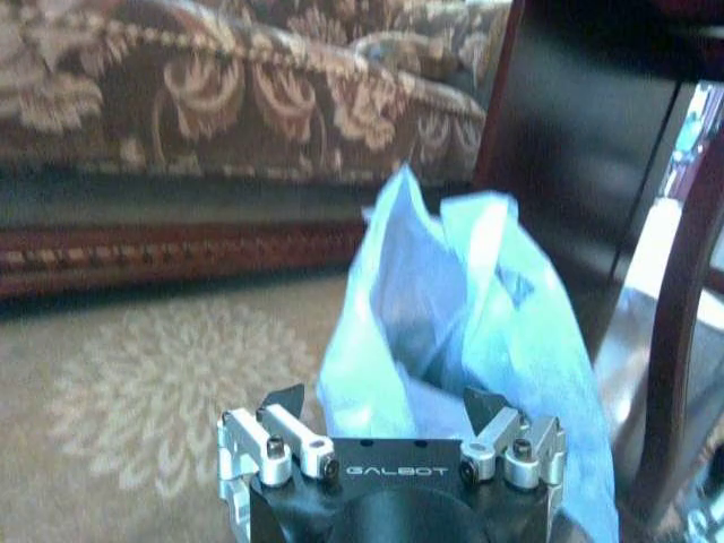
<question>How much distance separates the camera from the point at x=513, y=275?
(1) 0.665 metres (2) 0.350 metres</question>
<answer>(2)</answer>
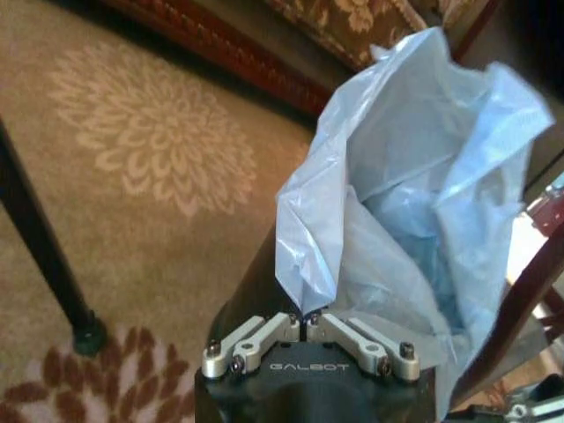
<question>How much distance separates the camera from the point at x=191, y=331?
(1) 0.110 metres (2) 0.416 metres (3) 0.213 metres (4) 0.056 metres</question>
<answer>(2)</answer>
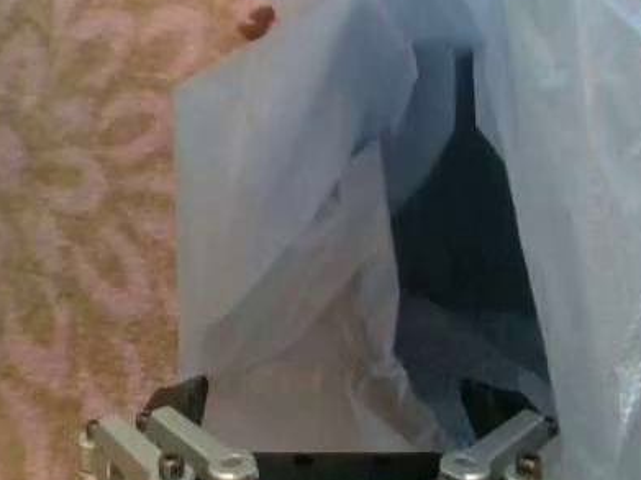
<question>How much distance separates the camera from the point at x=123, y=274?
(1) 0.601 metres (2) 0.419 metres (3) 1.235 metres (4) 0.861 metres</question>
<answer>(2)</answer>
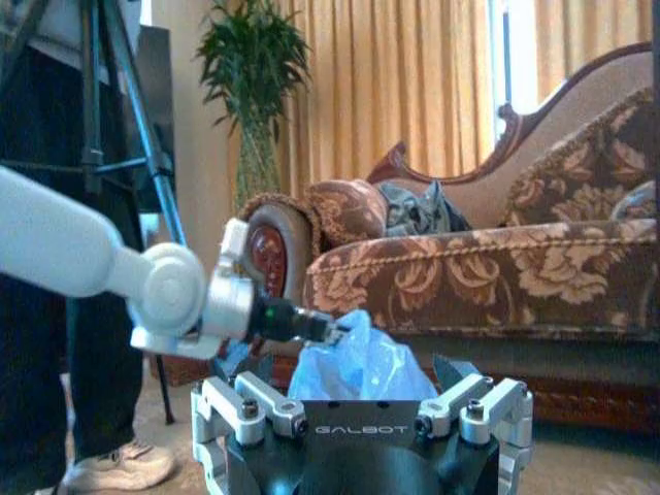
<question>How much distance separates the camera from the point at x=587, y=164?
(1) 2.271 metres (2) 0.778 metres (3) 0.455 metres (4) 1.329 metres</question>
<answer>(4)</answer>
